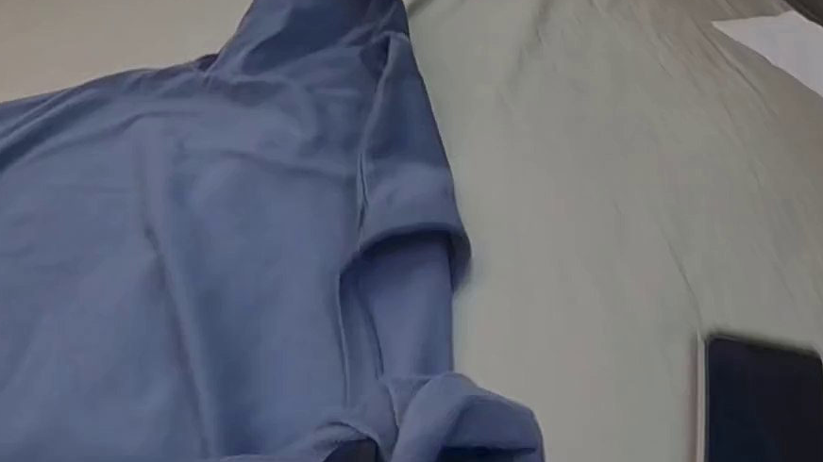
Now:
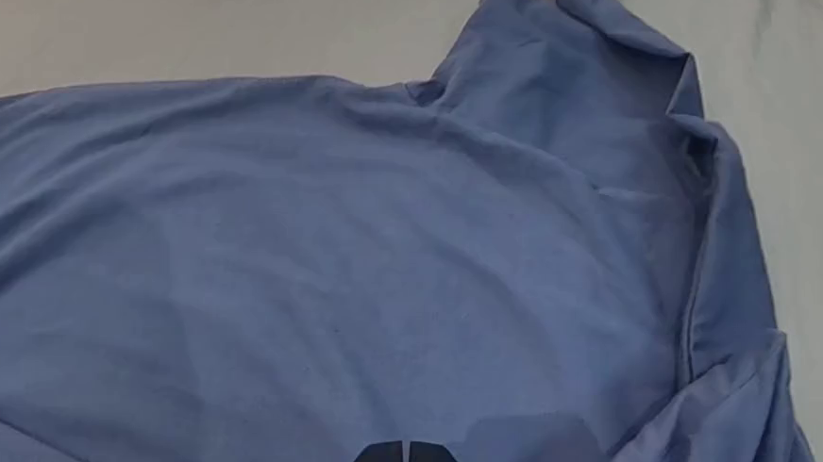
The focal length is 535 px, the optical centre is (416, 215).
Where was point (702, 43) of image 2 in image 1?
[454, 84]
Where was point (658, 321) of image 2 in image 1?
[345, 367]
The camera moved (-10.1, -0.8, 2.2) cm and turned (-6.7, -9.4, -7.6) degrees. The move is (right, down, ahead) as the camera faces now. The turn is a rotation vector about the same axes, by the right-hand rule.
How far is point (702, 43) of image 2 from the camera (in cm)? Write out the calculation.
Match in image 1: (454, 84)
Lens distortion: too large to triangulate
Depth by eye: about 33.7 cm
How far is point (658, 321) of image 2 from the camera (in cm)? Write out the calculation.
Match in image 1: (345, 367)
Lens distortion: too large to triangulate
Depth by eye: about 20.8 cm
